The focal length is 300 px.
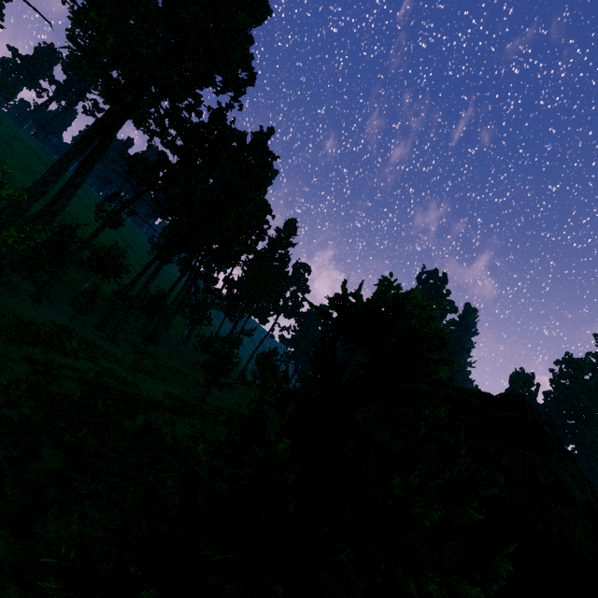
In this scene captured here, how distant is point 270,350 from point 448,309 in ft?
187

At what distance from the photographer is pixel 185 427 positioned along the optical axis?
1159 centimetres

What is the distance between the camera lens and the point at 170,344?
45844mm

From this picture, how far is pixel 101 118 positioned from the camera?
34.6 metres

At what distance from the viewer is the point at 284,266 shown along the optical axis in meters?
62.8

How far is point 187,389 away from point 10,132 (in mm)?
74576

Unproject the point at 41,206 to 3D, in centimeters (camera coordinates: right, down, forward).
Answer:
(-4410, -1593, 5122)

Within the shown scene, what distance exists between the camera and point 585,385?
7175cm

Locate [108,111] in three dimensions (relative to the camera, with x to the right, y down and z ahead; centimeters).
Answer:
(-2216, -2183, 3484)

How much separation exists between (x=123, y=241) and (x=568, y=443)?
4909 inches

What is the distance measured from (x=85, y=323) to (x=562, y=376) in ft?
327

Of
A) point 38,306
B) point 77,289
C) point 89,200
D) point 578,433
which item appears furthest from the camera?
point 89,200

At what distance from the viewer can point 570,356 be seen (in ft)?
248

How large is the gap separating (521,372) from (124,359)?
91035mm

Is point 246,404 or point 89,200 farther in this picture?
point 89,200

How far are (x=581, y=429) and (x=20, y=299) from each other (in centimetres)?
10089

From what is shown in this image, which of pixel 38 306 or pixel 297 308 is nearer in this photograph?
pixel 38 306

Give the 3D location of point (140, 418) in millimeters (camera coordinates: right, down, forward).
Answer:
(-4573, 3440, 8633)

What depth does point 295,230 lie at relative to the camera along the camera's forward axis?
6525 cm

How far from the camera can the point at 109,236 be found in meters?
70.4

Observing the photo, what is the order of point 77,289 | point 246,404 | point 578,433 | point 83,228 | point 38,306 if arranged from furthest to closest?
point 578,433 → point 83,228 → point 77,289 → point 38,306 → point 246,404

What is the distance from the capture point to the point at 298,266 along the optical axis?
2813 inches
